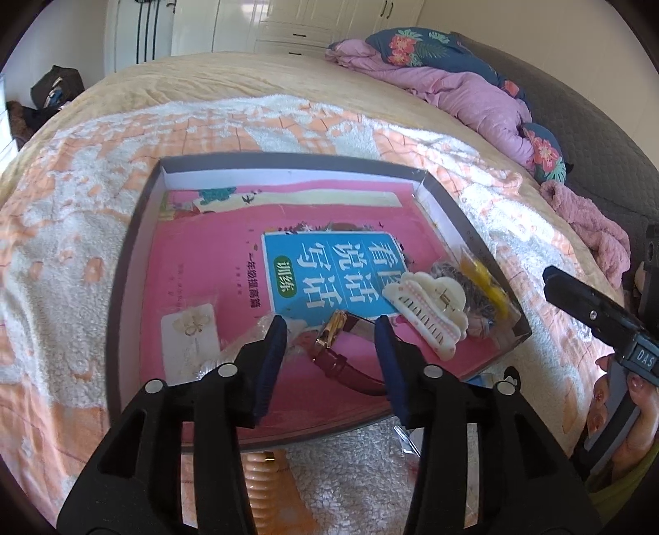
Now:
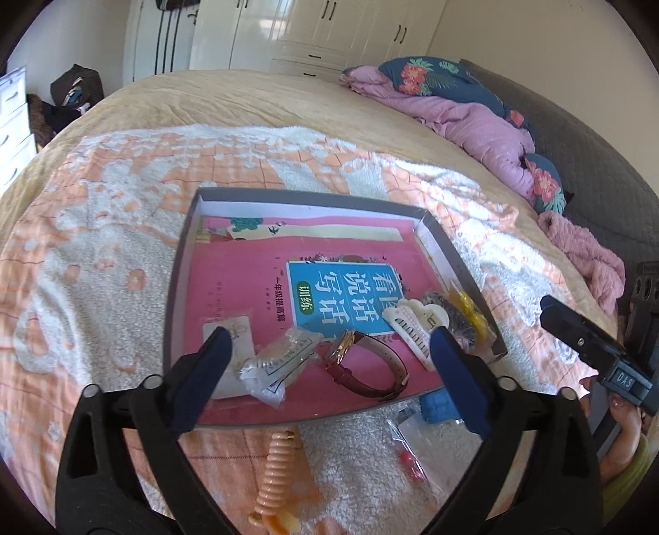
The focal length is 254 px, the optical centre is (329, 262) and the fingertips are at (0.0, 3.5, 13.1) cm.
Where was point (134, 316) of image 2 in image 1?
[89, 312]
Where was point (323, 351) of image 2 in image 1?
[309, 343]
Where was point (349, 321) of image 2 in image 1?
[341, 303]
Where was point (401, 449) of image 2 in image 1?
[413, 462]
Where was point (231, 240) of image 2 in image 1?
[198, 214]
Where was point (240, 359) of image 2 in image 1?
[202, 358]
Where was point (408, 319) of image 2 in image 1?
[415, 297]
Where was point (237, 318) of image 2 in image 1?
[199, 307]
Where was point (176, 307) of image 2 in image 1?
[127, 297]
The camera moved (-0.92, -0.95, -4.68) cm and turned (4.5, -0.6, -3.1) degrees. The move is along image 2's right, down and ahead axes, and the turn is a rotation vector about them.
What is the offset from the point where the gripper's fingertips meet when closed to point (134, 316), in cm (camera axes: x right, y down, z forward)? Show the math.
Same point in image 1: (89, 312)
Lens distortion: too large to triangulate
Estimated depth ≈ 16.5 cm
Right of the camera ≈ -16.6 cm
Down from the camera ≈ 4.5 cm
Offset = (right, down, depth) - fingertips = (-16.6, 4.5, 16.5) - (0.0, 3.5, 13.1) = (-16.6, 1.0, 3.4) cm
Between the fingers? no
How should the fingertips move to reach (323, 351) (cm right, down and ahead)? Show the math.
Same point in image 1: (309, 343)
Lens distortion: small
Without the rotation = (309, 343) rotated by (-4.5, 0.6, 3.1) degrees = (306, 364)
Shift in x = 306 - 323 = -17 px
Pixels from centre = 306 - 329 = -23 px
Depth = (focal length · move right - pixels from centre · move ahead) / shift = (254 · (-0.92) - (-23) · (-4.68)) / (-17) = (-233.68 - 107.64) / (-17) = -341.32 / (-17) = 20.1 cm
Right of the camera ≈ -0.5 cm
Down from the camera ≈ 7.3 cm
Offset = (right, down, depth) - fingertips = (-0.5, 7.3, 20.1) - (0.0, 3.5, 13.1) = (-0.5, 3.8, 7.0) cm
Between the fingers? no
